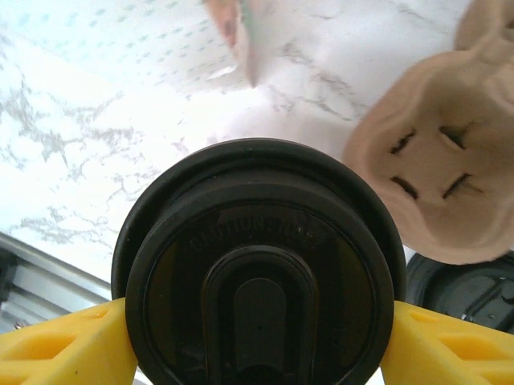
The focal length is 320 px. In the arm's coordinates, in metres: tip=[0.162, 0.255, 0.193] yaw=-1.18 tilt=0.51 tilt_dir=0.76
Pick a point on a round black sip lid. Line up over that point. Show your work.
Round black sip lid: pixel (257, 265)
Spot straight below the gripper: (258, 315)
Error right in the picture ≈ 0.003 m
Error up in the picture ≈ 0.017 m
Picture right, in the arm's axes = (cos(yaw), sin(yaw)) = (cos(-1.18), sin(-1.18)) = (0.381, -0.925)
Picture up, in the arm's axes = (-sin(yaw), cos(yaw)) = (0.925, 0.381)
Move = error right × picture right + error up × picture up = 0.003 × (0.381, -0.925) + 0.017 × (0.925, 0.381) = (0.017, 0.004) m
Goal = tip + move = (0.162, 0.255) + (0.017, 0.004) = (0.179, 0.259) m
Length of the move = √(0.017² + 0.004²) = 0.017 m
Lined up to begin with (within 0.02 m)? 0.017 < 0.02, so yes
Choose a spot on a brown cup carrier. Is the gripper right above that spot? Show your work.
Brown cup carrier: pixel (438, 176)
Spot straight below the gripper: (258, 315)
Error right in the picture ≈ 0.094 m
Error up in the picture ≈ 0.051 m
Picture right, in the arm's axes = (cos(yaw), sin(yaw)) = (cos(-1.18), sin(-1.18)) = (0.381, -0.925)
Picture up, in the arm's axes = (-sin(yaw), cos(yaw)) = (0.925, 0.381)
Move = error right × picture right + error up × picture up = 0.094 × (0.381, -0.925) + 0.051 × (0.925, 0.381) = (0.083, -0.068) m
Goal = tip + move = (0.162, 0.255) + (0.083, -0.068) = (0.245, 0.187) m
Length of the move = √(0.083² + (-0.068)²) = 0.107 m
Lined up (within 0.02 m)? 0.107 ≥ 0.02, so no
